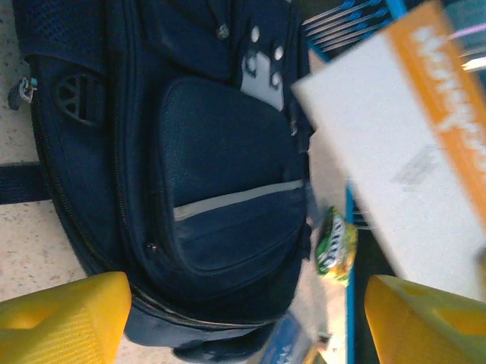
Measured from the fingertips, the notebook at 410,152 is 137 millimetres away.
